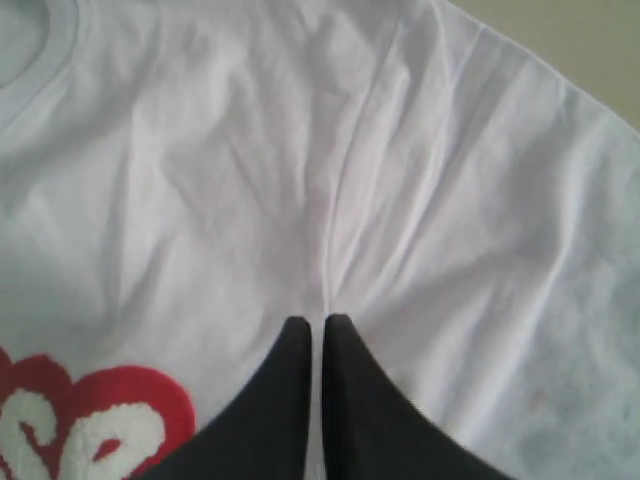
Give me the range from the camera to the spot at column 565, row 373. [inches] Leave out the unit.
6.0
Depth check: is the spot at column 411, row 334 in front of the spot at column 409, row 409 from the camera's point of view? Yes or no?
no
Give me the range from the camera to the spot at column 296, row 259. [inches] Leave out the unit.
6.9
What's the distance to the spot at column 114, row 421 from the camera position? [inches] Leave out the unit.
6.9
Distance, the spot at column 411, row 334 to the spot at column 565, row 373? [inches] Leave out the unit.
1.8
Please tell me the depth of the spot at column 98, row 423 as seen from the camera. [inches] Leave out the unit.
6.9
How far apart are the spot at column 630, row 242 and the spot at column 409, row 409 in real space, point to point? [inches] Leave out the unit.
4.5
